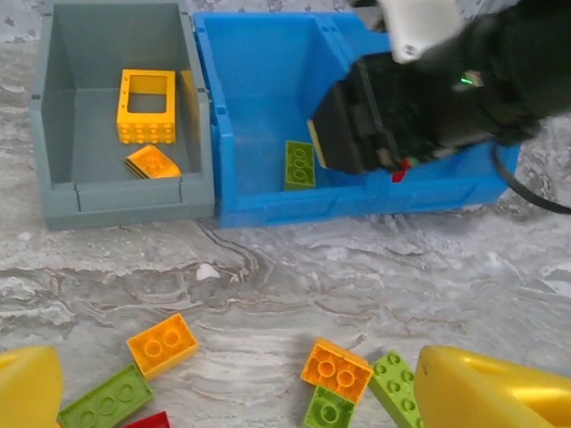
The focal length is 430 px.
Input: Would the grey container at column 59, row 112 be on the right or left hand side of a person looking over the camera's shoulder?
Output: left
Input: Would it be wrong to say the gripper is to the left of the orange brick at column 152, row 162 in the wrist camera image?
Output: yes
